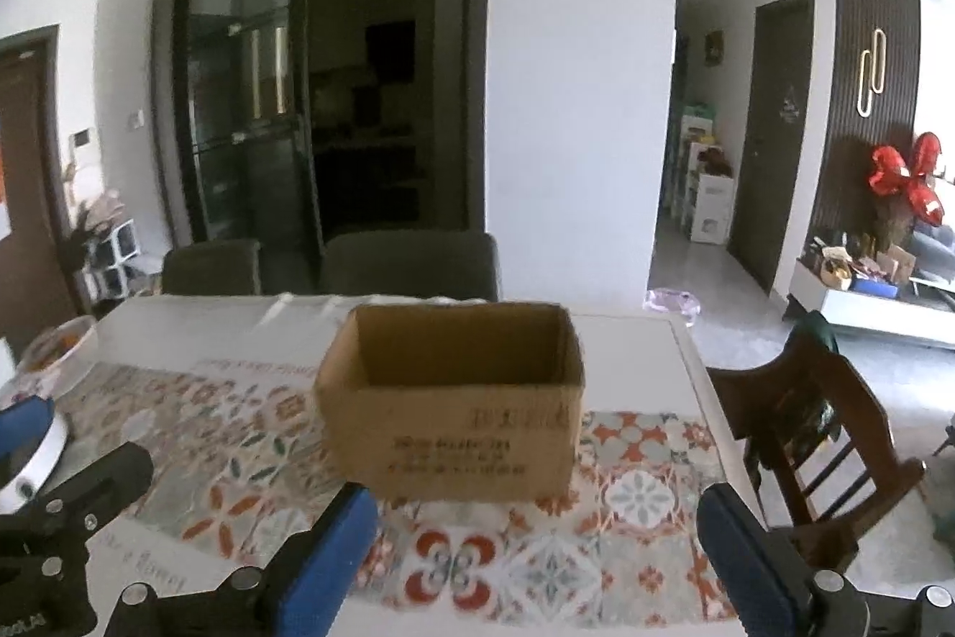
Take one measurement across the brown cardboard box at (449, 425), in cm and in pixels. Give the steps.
True span ≈ 20.1 cm
Opposite edges: (449, 305), (449, 499)
Apparent span = 499 - 305 = 194 px
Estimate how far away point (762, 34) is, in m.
2.297
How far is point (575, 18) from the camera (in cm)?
107.3
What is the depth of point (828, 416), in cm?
63.3
